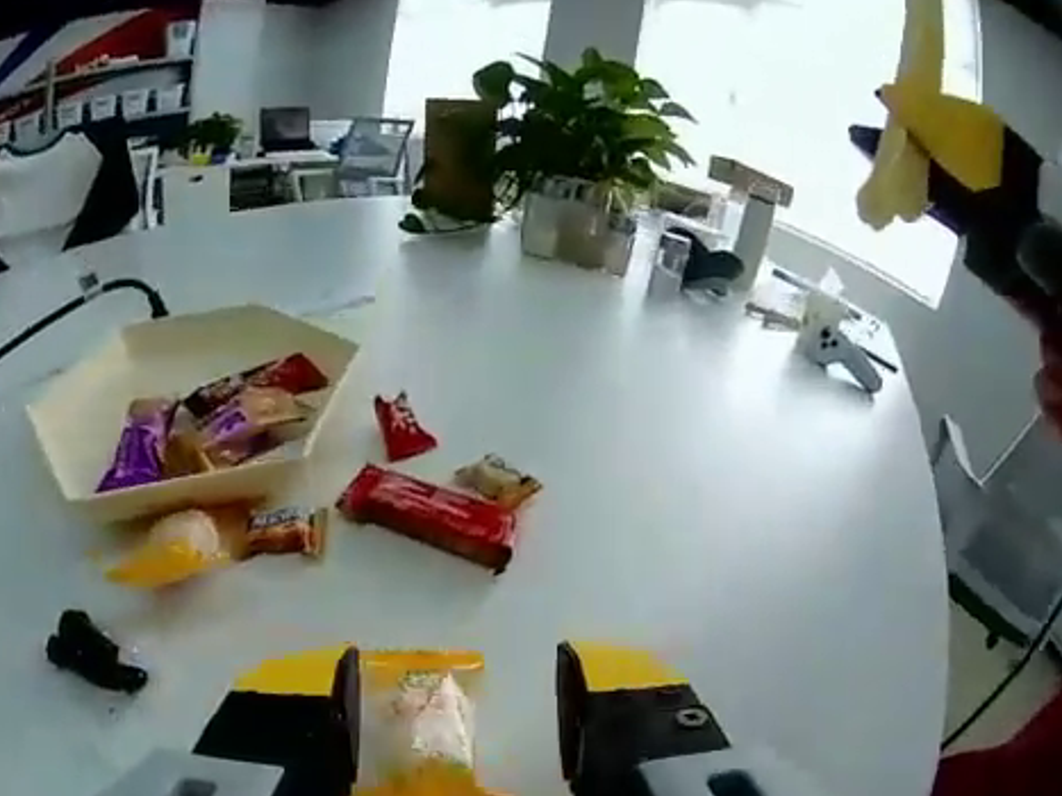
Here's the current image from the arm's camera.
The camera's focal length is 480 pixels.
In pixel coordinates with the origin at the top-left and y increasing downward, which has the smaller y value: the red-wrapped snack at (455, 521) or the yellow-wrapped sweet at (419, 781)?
The red-wrapped snack.

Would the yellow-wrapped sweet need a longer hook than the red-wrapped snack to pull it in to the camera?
No.

